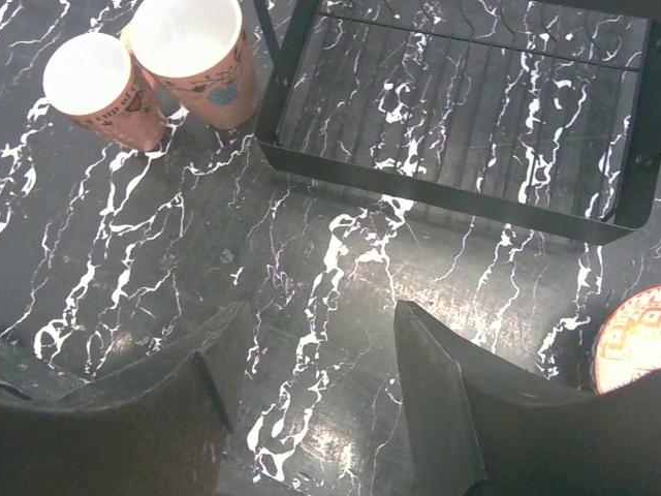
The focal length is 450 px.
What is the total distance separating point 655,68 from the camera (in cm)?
34.3

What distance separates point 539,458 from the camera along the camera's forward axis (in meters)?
0.054

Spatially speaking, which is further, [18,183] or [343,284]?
[18,183]

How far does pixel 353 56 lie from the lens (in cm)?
41.6

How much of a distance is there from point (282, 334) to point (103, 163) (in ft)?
0.764

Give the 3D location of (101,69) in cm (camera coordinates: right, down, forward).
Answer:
(-17.1, -13.3, 33.3)

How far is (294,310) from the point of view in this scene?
369 millimetres

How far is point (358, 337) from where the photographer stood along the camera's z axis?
0.359m

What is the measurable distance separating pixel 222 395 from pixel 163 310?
11.66 inches

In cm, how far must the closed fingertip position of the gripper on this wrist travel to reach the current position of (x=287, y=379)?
22.6

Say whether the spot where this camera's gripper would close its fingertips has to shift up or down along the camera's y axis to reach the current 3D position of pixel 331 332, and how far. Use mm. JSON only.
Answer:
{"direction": "down", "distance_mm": 49}

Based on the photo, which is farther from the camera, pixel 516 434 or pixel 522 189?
pixel 522 189

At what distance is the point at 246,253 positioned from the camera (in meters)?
0.383

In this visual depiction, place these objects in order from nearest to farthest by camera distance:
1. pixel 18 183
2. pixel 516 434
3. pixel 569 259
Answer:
pixel 516 434
pixel 569 259
pixel 18 183

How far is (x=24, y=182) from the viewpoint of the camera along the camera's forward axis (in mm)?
418

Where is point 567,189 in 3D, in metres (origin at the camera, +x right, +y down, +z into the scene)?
(0.197, -0.048, 0.371)

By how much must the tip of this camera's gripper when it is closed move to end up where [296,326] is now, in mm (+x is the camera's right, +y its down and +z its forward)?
(-19, 45, 217)

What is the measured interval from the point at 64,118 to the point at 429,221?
14.15 inches

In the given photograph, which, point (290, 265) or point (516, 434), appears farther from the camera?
point (290, 265)

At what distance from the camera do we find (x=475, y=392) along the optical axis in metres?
0.072

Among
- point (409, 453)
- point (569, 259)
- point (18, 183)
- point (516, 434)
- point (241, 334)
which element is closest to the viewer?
point (516, 434)

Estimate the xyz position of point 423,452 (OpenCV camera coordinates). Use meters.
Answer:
(0.022, 0.049, 0.106)

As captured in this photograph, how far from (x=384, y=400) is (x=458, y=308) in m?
0.093

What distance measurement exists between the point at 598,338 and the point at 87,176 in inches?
17.28

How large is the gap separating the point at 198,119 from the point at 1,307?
24.3 cm

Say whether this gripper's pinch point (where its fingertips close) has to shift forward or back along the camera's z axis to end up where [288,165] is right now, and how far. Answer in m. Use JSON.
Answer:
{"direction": "forward", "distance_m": 0.212}

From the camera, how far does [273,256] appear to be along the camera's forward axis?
14.98 inches
